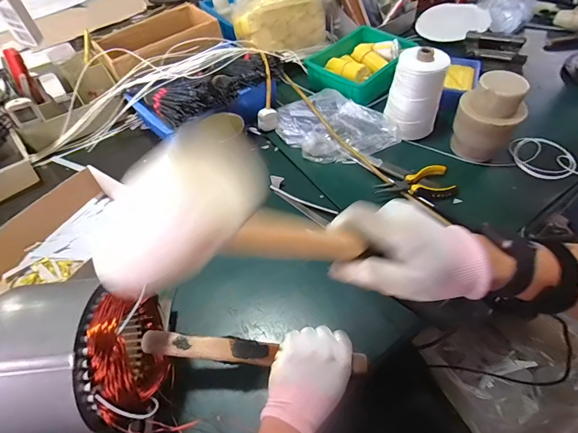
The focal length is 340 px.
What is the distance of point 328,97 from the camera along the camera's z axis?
0.735 m

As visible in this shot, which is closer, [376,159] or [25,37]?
[376,159]

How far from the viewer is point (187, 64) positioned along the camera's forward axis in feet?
2.407

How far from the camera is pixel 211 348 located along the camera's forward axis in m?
0.420

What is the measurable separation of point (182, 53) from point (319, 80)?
0.327 m

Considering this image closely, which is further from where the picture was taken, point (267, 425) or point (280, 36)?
point (280, 36)

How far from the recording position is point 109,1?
1.320 metres

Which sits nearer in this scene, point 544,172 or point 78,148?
point 544,172

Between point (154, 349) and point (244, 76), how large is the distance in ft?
1.917

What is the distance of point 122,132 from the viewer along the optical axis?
0.832 meters

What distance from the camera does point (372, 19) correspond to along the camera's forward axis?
1.026m

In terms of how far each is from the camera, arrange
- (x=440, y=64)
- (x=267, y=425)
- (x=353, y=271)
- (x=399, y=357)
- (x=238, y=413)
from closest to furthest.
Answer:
(x=353, y=271) → (x=267, y=425) → (x=238, y=413) → (x=440, y=64) → (x=399, y=357)

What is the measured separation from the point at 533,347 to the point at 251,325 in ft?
2.673

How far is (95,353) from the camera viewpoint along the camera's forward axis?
1.022 feet

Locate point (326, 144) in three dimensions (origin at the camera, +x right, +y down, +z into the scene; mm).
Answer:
(77, -149, 707)

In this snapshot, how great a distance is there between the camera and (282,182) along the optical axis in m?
0.683

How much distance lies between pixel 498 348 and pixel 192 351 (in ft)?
2.881

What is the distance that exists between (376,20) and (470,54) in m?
0.297

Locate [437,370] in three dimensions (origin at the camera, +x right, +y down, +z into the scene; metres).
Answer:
(0.326, 0.338, 0.750)

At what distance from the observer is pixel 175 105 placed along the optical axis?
0.689 m

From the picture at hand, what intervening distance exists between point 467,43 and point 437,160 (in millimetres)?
482

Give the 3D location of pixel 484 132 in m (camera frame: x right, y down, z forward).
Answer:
(0.365, -0.158, 0.637)

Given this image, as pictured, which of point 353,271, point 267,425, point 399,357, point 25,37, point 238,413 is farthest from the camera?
point 25,37
